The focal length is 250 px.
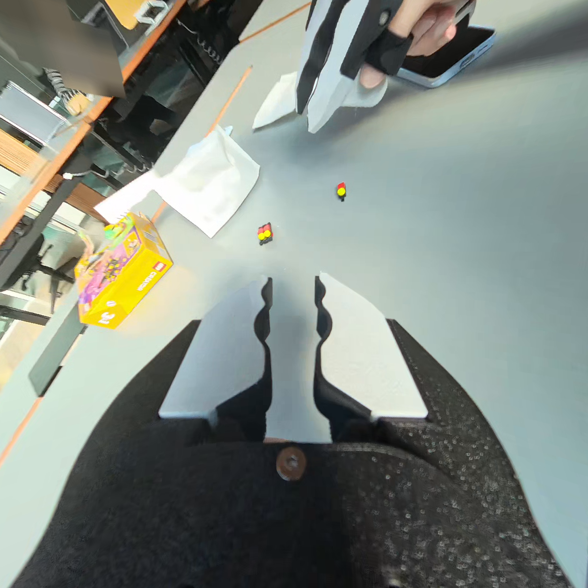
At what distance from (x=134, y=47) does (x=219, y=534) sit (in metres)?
2.412

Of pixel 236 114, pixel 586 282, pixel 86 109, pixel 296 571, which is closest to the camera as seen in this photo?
pixel 296 571

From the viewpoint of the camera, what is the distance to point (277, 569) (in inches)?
1.49

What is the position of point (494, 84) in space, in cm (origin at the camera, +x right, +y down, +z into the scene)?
(19.6, -20.4, 24.0)

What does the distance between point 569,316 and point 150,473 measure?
8.65 inches

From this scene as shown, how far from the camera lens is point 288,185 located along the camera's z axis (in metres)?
0.329

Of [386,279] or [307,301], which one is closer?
[386,279]

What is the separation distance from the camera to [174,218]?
442mm

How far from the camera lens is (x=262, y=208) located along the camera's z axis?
335mm

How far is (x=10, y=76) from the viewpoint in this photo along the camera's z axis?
2438mm

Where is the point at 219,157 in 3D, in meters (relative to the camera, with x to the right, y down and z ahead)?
(-0.095, -0.174, 0.314)

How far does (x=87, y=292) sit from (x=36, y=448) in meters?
0.227

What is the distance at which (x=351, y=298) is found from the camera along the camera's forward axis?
105 millimetres

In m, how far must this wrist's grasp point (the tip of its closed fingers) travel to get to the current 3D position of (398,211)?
0.151

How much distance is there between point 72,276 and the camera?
2.532 metres

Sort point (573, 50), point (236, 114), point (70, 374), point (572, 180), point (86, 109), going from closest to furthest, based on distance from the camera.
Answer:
point (572, 180) < point (573, 50) < point (70, 374) < point (236, 114) < point (86, 109)

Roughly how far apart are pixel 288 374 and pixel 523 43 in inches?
15.53

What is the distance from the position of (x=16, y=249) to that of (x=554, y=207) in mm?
1912

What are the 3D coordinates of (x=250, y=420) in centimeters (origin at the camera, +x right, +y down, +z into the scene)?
(-3.7, 10.8, 21.0)

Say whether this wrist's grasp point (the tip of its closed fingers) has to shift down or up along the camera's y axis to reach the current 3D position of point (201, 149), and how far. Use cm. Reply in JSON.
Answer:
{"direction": "up", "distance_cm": 16.7}

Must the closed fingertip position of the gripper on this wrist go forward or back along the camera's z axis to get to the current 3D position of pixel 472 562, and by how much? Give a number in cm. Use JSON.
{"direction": "back", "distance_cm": 10.6}

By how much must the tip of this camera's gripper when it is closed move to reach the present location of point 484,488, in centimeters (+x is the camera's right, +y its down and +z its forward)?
(3.9, 4.8, -9.5)

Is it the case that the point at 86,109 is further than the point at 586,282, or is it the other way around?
the point at 86,109

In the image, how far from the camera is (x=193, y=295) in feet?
1.070

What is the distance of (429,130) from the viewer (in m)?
0.257

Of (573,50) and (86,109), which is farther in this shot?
(86,109)

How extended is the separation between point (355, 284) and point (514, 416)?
0.441 feet
